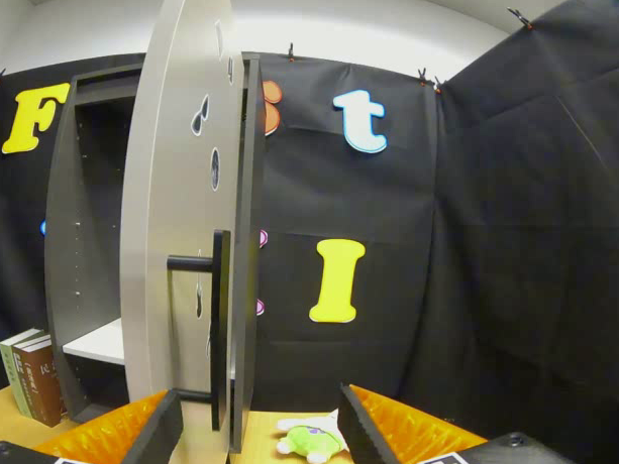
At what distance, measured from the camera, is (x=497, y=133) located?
0.834 m

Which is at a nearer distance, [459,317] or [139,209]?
[139,209]

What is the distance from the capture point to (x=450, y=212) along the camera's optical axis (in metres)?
1.043

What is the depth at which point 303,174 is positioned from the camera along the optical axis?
1.038 meters

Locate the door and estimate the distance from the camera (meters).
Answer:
(174,282), 0.184 meters

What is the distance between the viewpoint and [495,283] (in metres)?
0.811

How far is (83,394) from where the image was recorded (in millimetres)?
504

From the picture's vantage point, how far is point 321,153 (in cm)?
105.4

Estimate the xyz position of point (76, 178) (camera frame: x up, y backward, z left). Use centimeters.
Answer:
(13.4, -52.2, 46.3)

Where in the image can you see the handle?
(217, 331)

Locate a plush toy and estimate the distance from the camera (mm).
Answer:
(309, 442), 598 mm

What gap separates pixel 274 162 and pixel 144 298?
929 mm

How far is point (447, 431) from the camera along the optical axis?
91 millimetres

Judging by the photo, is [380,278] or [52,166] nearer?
[52,166]

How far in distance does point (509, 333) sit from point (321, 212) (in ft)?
2.329

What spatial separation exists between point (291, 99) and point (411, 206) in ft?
1.943

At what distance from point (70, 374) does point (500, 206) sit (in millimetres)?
1181

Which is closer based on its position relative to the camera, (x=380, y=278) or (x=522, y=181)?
(x=522, y=181)

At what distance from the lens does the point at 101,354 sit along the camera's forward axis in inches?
18.78

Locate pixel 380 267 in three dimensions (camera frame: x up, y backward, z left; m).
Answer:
(-0.135, -1.085, -0.244)
